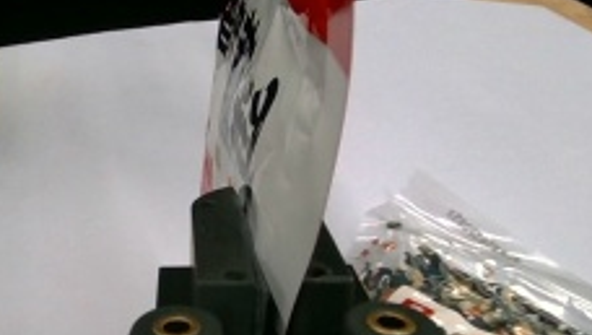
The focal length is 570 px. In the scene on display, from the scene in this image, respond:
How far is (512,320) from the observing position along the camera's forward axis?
0.258 meters

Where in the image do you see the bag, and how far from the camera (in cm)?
[281, 89], 8.3 cm

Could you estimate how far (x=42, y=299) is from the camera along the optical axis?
26.1 cm

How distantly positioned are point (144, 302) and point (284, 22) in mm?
215

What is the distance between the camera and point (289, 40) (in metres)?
0.081

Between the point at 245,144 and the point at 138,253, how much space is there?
21.3 cm

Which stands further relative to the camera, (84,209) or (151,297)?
(84,209)

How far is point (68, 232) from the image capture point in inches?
11.73

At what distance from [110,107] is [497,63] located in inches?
11.94

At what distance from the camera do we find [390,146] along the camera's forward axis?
38.2cm

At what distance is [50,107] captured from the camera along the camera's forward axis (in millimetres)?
395

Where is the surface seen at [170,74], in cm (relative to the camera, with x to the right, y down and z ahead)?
(-10.0, -7.4, 44.0)

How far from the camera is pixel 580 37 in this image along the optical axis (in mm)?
525

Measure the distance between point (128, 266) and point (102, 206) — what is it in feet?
0.171

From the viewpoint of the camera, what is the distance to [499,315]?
0.260 m

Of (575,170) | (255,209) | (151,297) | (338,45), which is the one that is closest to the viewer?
(338,45)

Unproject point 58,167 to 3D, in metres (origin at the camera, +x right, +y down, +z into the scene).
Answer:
(-0.151, 0.000, 0.342)

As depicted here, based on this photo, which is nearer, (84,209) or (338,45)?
(338,45)
